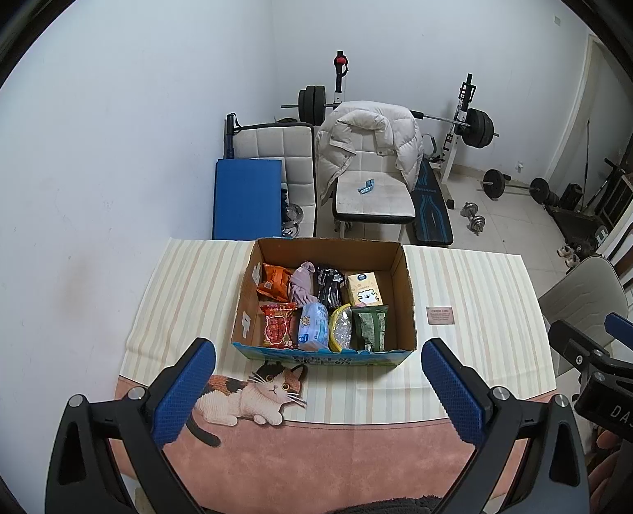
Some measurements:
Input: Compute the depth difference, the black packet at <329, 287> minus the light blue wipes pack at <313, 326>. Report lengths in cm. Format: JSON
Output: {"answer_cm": 9.0}
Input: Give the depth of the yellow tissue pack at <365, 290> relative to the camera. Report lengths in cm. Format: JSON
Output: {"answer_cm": 54.4}
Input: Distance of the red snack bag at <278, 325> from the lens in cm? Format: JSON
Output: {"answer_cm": 51.1}
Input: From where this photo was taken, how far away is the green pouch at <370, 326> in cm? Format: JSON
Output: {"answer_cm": 48.2}
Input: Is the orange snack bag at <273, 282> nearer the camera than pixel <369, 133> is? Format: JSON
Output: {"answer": true}
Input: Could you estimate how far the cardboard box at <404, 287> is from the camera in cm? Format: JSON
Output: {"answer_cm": 51.2}
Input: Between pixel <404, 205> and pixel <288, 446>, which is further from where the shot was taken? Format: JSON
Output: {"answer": "pixel <404, 205>"}
